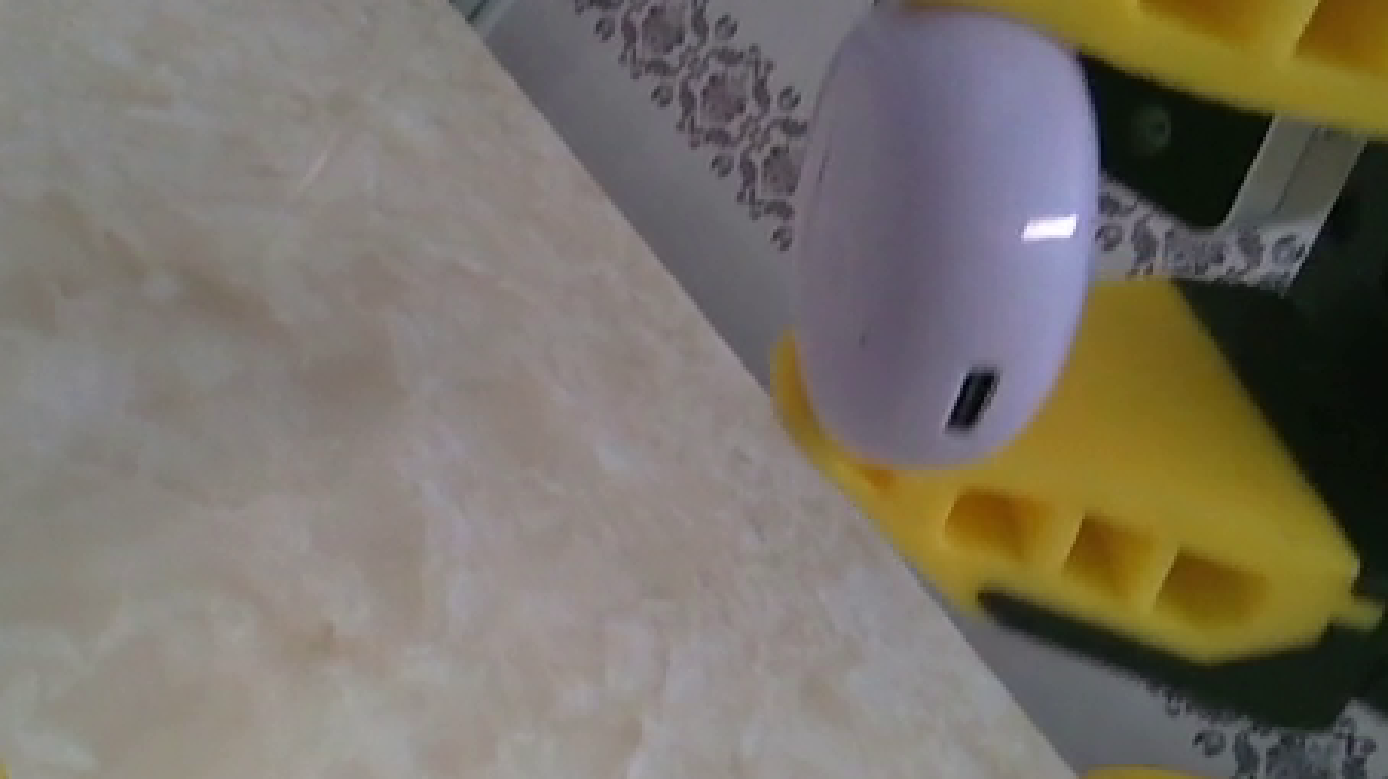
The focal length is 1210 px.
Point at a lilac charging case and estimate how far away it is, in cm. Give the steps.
Location: (949, 197)
Edges: (915, 465), (971, 13)
Apparent span = sqrt((971 - 915)^2 + (465 - 13)^2) = 455 px
True span: about 4.2 cm
Depth = focal length * true span / apparent span = 1210 * 4.2 / 455 = 11.2 cm
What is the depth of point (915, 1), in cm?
11.2
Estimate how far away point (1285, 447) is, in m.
0.140
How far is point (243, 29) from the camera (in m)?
0.542
